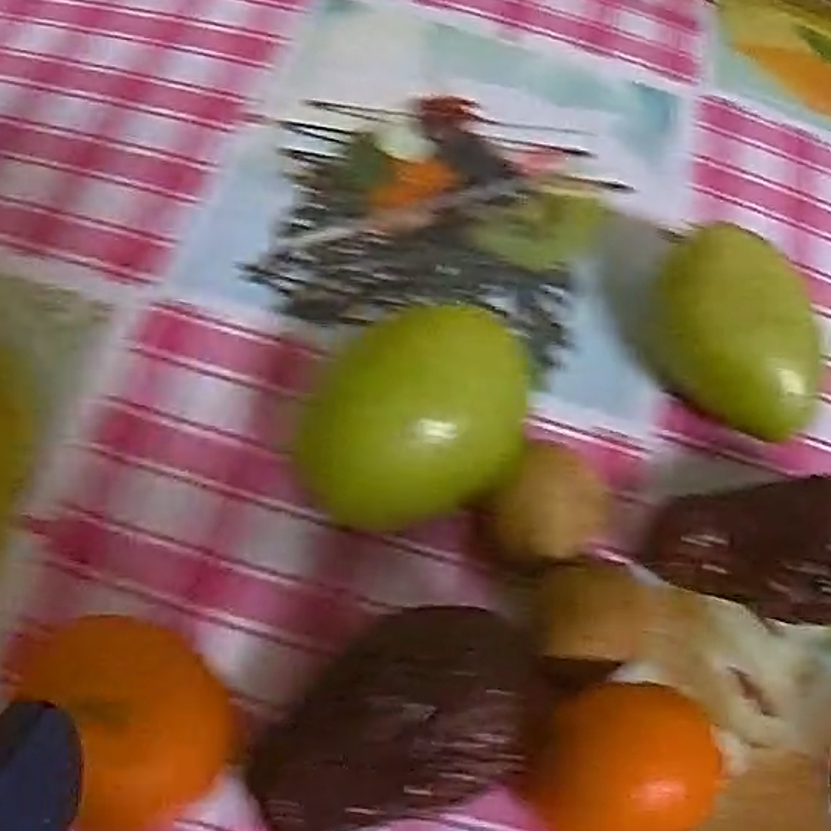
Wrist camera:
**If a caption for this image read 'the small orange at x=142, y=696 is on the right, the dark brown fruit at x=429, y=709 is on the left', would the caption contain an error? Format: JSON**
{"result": "yes"}

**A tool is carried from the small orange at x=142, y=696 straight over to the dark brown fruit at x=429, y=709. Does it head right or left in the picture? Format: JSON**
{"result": "right"}

